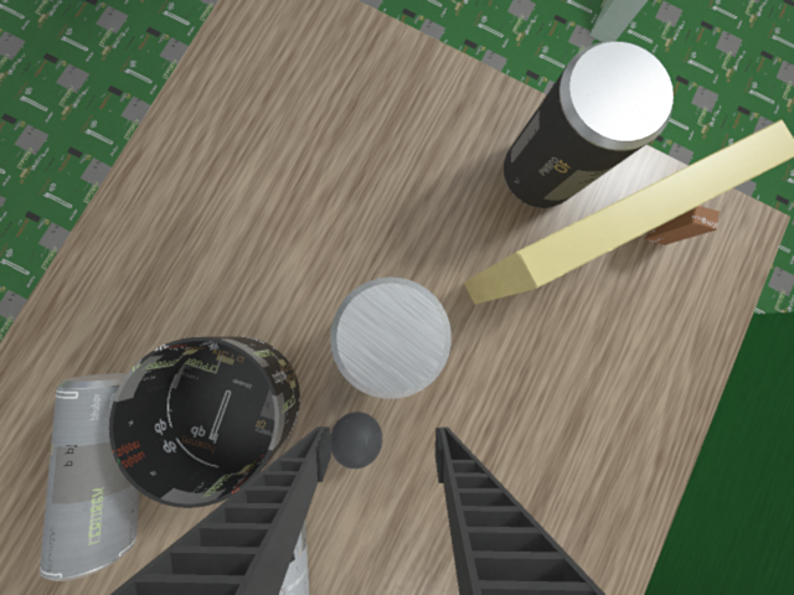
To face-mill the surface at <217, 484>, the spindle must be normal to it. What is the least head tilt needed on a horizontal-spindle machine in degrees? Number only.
1
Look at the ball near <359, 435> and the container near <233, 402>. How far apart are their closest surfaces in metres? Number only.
0.033
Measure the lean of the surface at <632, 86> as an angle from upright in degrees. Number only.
90
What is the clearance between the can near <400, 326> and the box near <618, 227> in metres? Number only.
0.049
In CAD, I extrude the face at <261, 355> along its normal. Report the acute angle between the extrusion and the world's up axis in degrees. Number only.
90
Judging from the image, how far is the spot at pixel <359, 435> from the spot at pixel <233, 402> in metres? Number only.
0.115
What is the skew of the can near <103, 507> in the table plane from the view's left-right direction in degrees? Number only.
90
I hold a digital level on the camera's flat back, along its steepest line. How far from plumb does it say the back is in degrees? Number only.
84
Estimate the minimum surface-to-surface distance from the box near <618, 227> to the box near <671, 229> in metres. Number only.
0.008
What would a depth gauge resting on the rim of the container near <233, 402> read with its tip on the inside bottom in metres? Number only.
0.056
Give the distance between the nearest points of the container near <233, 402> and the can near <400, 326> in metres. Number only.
0.055
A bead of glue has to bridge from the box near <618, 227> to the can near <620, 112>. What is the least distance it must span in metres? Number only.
0.025
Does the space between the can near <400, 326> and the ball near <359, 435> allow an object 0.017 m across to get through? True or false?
True.
